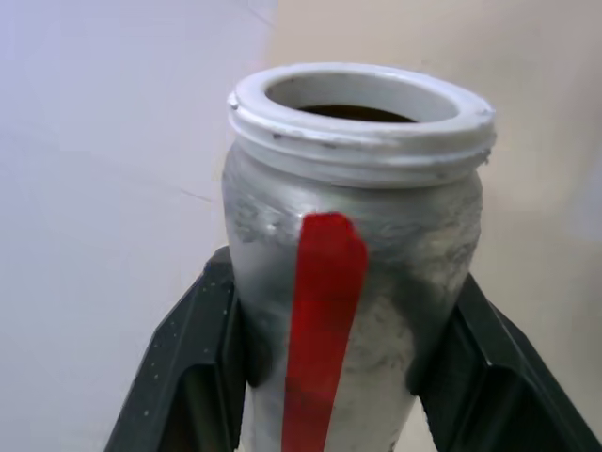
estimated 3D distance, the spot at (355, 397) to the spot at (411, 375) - 0.011 m.
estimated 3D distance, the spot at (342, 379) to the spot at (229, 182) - 0.039 m.
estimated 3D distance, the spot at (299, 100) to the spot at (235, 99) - 0.012 m.
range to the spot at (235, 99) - 0.060 m.
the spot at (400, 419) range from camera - 0.078 m.
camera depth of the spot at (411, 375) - 0.068 m.
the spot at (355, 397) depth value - 0.067 m.
